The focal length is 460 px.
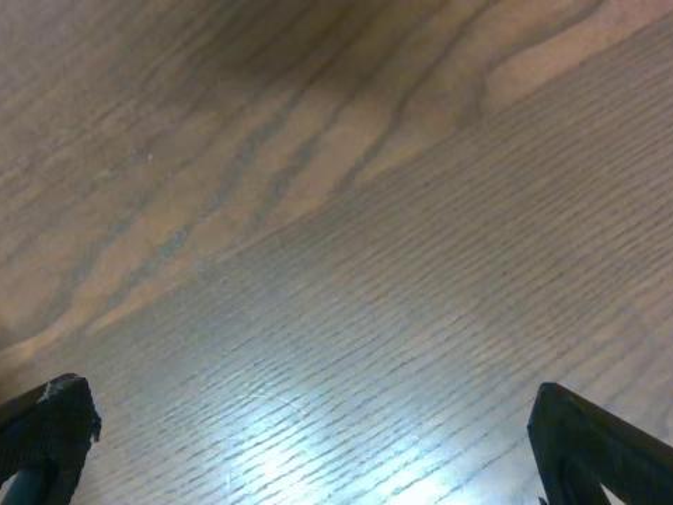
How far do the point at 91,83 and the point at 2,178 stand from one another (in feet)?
0.214

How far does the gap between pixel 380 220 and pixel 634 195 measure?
0.386 feet

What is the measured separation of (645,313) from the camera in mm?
225

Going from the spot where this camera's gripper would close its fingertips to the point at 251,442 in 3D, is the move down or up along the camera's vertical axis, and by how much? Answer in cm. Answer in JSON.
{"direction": "down", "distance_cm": 6.2}

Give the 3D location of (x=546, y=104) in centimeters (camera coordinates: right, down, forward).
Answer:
(9.5, -6.8, 21.4)

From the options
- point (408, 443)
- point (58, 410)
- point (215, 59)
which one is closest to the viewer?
point (58, 410)

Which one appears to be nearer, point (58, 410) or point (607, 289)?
point (58, 410)

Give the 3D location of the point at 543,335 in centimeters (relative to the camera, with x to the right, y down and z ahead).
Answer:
(9.9, 4.0, 22.5)

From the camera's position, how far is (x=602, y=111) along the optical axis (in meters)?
0.215

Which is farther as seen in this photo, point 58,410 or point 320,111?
point 320,111

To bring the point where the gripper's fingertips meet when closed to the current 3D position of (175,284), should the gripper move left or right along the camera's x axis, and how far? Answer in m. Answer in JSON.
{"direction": "left", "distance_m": 0.072}

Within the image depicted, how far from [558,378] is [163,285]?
198 millimetres

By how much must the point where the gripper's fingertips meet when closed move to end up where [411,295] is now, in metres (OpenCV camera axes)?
(0.042, -0.014, 0.127)

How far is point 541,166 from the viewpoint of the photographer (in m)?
0.216

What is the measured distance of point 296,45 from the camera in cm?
20.8

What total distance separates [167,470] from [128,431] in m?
0.029

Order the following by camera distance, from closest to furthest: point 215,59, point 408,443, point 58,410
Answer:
point 58,410
point 215,59
point 408,443

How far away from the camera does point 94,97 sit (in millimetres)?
208

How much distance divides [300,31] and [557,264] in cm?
16.2

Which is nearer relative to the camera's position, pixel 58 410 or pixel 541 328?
pixel 58 410

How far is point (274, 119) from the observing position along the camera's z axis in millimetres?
211

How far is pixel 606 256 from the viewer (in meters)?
0.222

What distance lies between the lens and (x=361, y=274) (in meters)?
0.220

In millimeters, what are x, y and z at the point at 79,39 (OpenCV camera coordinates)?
(-122, -100, 205)

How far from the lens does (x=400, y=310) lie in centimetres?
22.2

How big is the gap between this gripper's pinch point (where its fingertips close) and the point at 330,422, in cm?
14.2

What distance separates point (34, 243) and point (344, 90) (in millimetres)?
169
